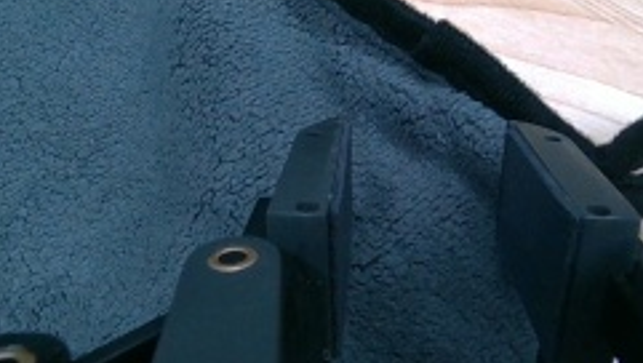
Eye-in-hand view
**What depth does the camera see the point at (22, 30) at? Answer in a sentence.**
The camera sees the point at (22, 30) at a depth of 154 mm.

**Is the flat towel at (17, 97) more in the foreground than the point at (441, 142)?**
No

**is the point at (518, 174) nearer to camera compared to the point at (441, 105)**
Yes

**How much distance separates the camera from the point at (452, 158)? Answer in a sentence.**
Along the camera's viewing axis, the point at (452, 158) is 117 mm out.

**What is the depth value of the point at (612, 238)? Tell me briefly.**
The point at (612, 238) is at a depth of 68 mm.

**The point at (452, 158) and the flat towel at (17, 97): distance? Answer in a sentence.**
A straight line from the point at (452, 158) to the flat towel at (17, 97) would be 100 mm long.

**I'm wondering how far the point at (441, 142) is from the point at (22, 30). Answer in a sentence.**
A string stretched from the point at (22, 30) to the point at (441, 142) would measure 112 mm.

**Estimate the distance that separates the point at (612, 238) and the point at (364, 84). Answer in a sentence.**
The point at (364, 84) lies at a distance from the point at (612, 238) of about 69 mm.

